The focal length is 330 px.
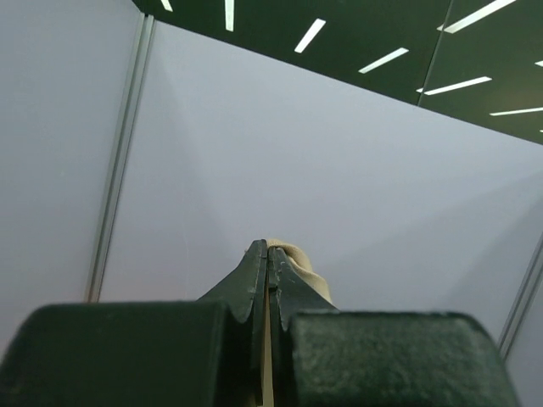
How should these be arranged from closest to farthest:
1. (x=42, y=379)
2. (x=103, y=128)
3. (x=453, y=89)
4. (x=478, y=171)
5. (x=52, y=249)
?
(x=42, y=379) < (x=52, y=249) < (x=103, y=128) < (x=478, y=171) < (x=453, y=89)

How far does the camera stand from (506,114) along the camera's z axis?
239.9cm

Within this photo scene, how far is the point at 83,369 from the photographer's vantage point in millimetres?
31

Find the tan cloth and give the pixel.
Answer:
(301, 259)

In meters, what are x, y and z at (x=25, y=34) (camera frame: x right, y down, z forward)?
(-0.340, -0.238, 0.452)

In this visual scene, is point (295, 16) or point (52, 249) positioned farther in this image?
point (295, 16)

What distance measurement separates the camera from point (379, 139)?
2.792ft

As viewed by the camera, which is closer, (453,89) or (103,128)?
(103,128)

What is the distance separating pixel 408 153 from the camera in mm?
865

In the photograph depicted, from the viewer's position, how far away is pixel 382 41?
248.6 cm

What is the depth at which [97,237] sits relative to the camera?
2.612 feet

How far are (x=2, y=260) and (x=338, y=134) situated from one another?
71.7cm

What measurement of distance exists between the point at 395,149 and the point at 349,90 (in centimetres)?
19.5

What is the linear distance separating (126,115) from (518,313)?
120.3cm

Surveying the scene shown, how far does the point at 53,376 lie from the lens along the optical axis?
0.030 meters

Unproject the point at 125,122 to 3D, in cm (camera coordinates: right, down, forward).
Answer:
(-34.4, -19.6, 76.7)

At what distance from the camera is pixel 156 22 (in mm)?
739

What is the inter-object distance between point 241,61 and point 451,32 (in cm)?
231.3
